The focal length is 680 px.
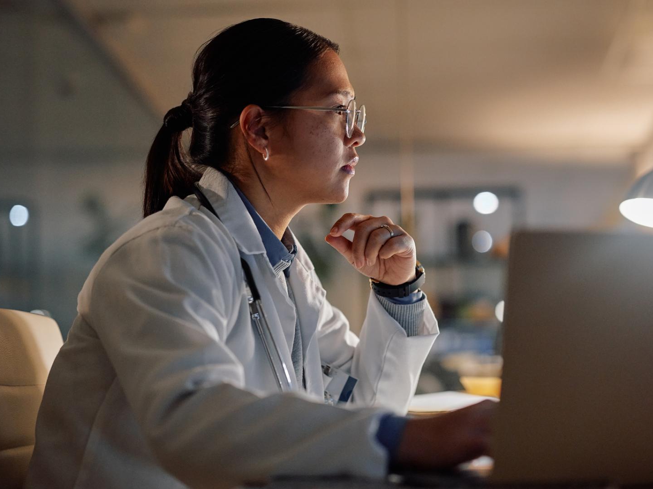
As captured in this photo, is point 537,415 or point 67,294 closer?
point 537,415

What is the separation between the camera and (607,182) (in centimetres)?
427

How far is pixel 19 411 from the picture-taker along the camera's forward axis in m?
0.94

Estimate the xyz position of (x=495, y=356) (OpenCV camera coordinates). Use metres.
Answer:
(0.76, 0.50, 3.05)

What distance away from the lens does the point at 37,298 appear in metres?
3.24

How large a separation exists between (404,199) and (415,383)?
10.6 ft

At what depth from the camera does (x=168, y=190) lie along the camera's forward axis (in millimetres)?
1178

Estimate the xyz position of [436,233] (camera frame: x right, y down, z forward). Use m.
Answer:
(0.71, -0.07, 4.40)

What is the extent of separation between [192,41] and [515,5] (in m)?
1.56

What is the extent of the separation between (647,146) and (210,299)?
13.8 ft

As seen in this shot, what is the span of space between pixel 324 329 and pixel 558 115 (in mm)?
3267

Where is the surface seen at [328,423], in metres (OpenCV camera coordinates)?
(0.00, 0.15, 0.55)

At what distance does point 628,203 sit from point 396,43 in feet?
6.74

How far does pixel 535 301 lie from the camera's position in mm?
472

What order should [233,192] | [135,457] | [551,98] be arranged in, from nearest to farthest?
[135,457], [233,192], [551,98]

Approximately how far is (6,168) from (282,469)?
3086mm

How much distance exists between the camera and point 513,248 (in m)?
0.46

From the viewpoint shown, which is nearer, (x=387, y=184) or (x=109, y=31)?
(x=109, y=31)

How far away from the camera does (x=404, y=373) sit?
122 cm

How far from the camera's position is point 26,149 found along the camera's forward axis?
3.25m

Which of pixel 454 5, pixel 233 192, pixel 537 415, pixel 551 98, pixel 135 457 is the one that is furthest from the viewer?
pixel 551 98

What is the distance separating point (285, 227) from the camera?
118 centimetres
